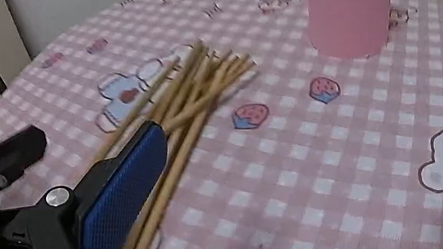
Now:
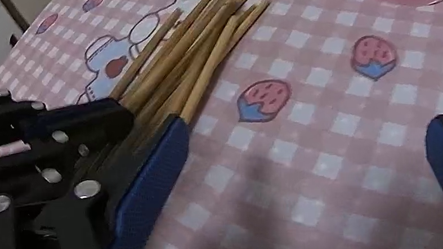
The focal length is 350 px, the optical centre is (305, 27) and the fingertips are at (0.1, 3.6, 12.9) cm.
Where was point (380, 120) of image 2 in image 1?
[330, 125]
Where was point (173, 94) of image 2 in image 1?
[180, 114]
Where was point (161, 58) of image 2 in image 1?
[169, 91]
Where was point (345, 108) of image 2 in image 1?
[307, 119]
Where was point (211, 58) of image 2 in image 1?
[211, 89]
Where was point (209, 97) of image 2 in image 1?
[211, 115]
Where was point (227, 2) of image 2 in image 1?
[217, 54]
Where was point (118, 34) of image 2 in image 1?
[126, 72]
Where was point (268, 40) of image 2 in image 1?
[250, 80]
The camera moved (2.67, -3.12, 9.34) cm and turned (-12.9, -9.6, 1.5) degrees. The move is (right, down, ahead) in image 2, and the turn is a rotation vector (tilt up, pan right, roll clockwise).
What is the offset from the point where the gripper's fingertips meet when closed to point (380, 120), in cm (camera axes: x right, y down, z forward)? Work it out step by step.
Same point in image 1: (330, 125)
Lens distortion: small
Without the rotation = (330, 125) rotated by (12.9, 9.6, -1.5) degrees = (390, 44)
Parallax in y = 44 − 120 = -76 px
Pixels from centre = 44 − 27 = 17 px
Depth = (focal length × move down − pixels from centre × move ahead) / parallax = (350 × (-3.12) − 17 × 9.34) / (-76) = (-1092 − 158.78) / (-76) = -1250.78 / (-76) = 16.5 cm
Right of the camera ≈ 3.6 cm
Down from the camera ≈ 4.6 cm
From the fingertips = (right, down, depth) − fingertips = (3.6, 4.6, 16.5) − (0.1, 3.6, 12.9) = (3.5, 1.0, 3.6) cm
Between the fingers? no
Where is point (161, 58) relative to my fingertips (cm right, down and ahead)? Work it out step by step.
Same point in image 1: (169, 91)
Lens distortion: large, but it has little effect on this depth
Without the rotation = (169, 91) rotated by (12.9, 9.6, -1.5) degrees = (235, 13)
Parallax in x = 235 − 161 = 74 px
Pixels from centre = 235 − 305 = -70 px
Depth = (focal length × move right − pixels from centre × move ahead) / parallax = (350 × 2.67 − (-70) × 9.34) / 74 = (934.5 − (-653.8)) / 74 = 1588.3 / 74 = 21.5 cm
Right of the camera ≈ -9.4 cm
Down from the camera ≈ 2.0 cm
From the fingertips = (right, down, depth) − fingertips = (-9.4, 2.0, 21.5) − (0.1, 3.6, 12.9) = (-9.5, -1.6, 8.6) cm
Between the fingers? no
